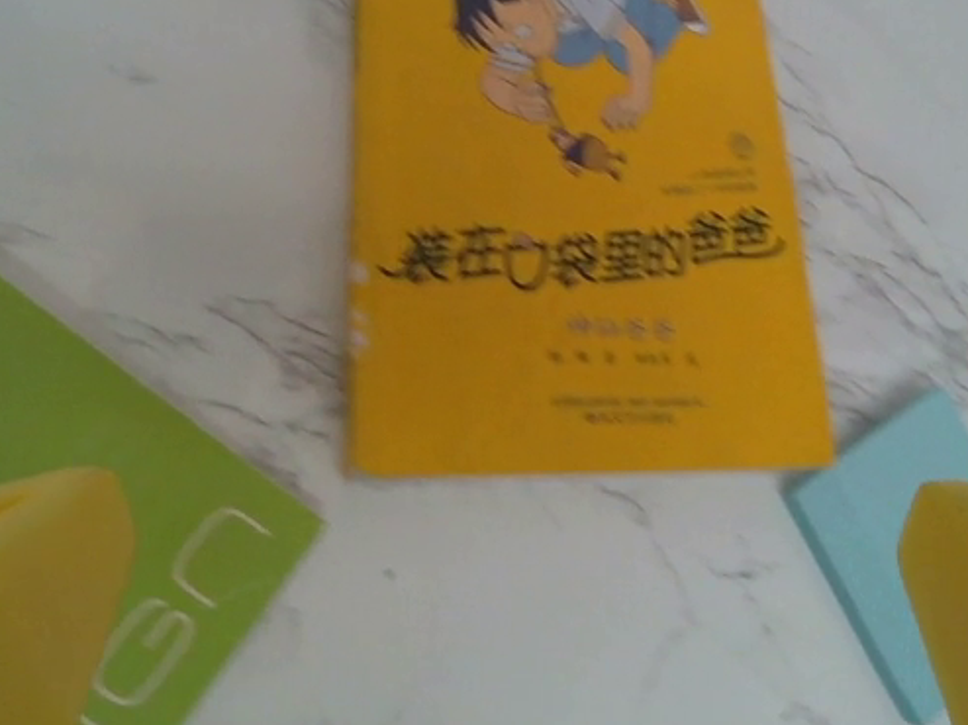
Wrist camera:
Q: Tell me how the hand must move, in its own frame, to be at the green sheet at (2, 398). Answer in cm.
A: Move 11.3 cm to the left, 3.1 cm down and 6.1 cm forward.
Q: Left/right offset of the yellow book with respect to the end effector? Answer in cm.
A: Should be 1.2 cm to the right.
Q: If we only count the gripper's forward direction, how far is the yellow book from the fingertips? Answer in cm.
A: Estimated 14.6 cm.
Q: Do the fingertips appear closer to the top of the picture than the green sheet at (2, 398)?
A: No.
